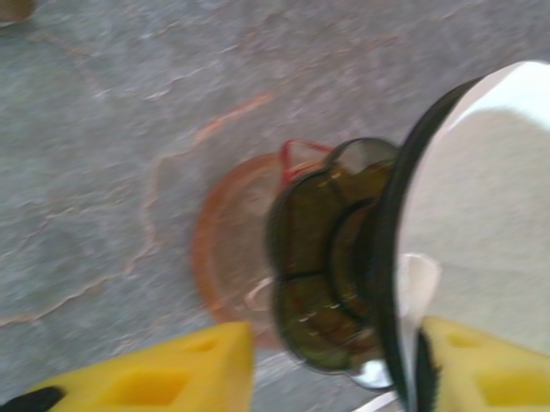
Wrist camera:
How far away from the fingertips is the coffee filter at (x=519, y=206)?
Approx. 8.6 centimetres.

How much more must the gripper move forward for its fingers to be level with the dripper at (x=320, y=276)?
Approx. 6.5 centimetres.

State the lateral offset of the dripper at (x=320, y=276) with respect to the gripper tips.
0.4 centimetres to the left.

